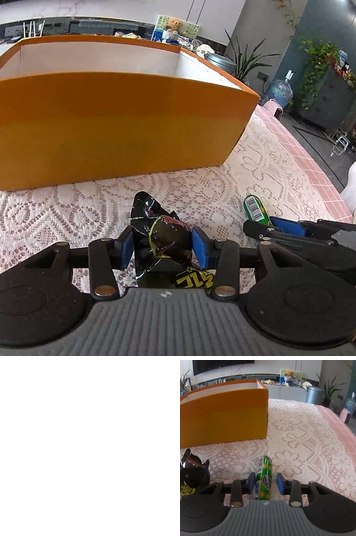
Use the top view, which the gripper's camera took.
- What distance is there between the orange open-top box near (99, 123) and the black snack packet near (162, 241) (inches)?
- 4 in
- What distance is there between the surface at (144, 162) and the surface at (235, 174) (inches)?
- 6 in
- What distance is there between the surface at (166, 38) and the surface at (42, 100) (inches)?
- 68 in
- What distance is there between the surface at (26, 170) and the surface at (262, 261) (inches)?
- 8 in
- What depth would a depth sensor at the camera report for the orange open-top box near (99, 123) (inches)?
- I'd estimate 6 in.
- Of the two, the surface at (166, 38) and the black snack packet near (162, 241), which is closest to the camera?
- Should be the black snack packet near (162, 241).
